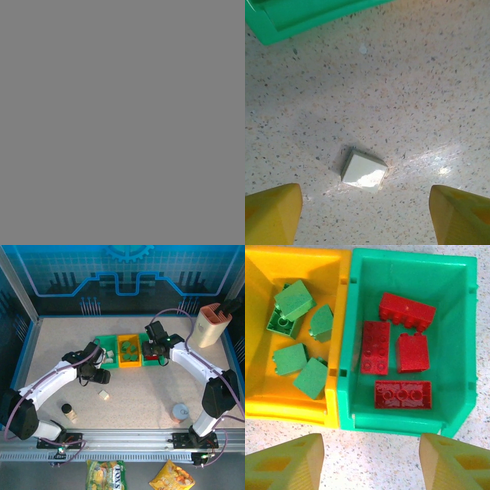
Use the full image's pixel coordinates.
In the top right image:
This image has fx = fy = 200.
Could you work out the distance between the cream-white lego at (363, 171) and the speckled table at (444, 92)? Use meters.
0.119 m
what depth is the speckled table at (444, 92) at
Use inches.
8.4 in
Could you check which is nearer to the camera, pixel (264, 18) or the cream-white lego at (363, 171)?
Pixel (264, 18)
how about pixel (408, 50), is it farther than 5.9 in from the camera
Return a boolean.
True
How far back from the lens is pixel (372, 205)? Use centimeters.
22.0 cm
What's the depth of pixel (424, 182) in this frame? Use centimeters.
22.7 cm
